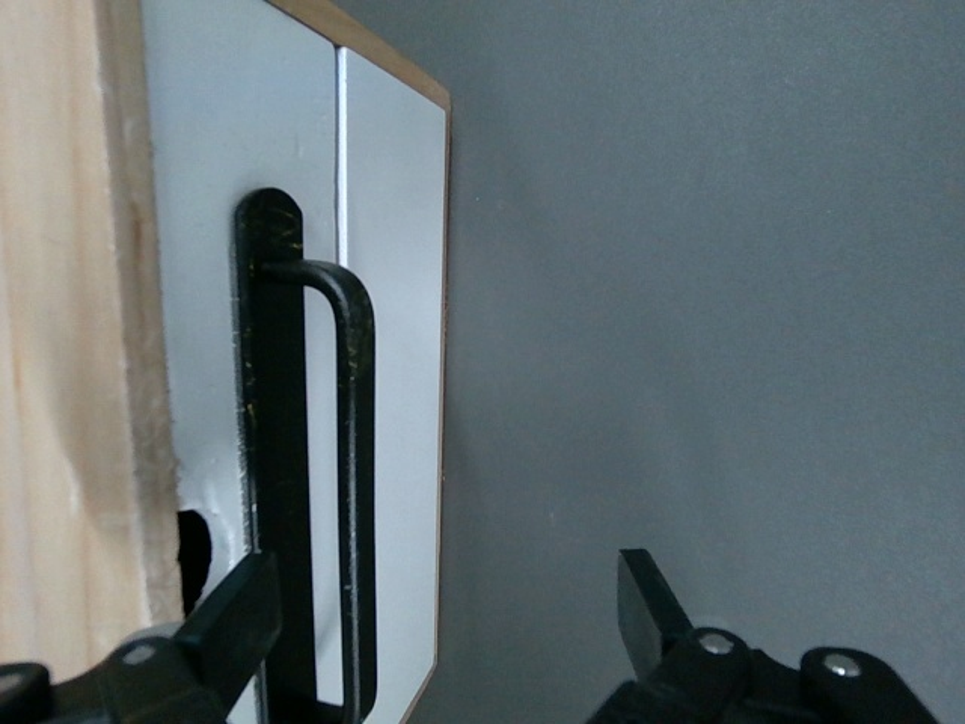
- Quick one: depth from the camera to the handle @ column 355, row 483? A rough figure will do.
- about 18cm
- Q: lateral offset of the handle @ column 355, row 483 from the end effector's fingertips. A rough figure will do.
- left 3cm
